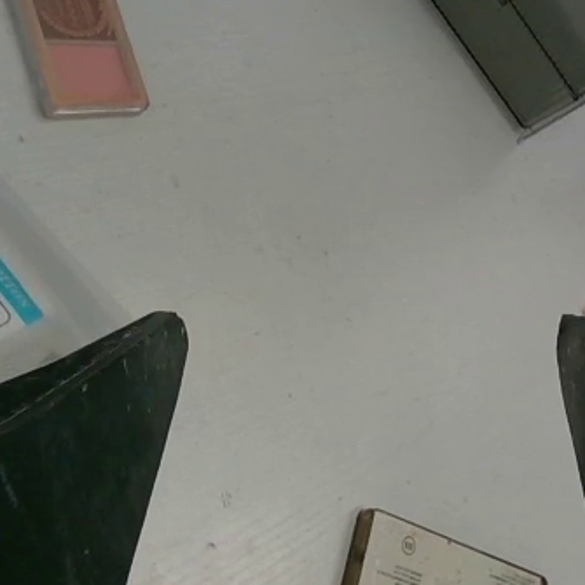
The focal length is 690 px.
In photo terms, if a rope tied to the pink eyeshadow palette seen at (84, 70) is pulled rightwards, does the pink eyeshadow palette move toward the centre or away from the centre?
toward the centre
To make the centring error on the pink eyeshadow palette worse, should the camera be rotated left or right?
right
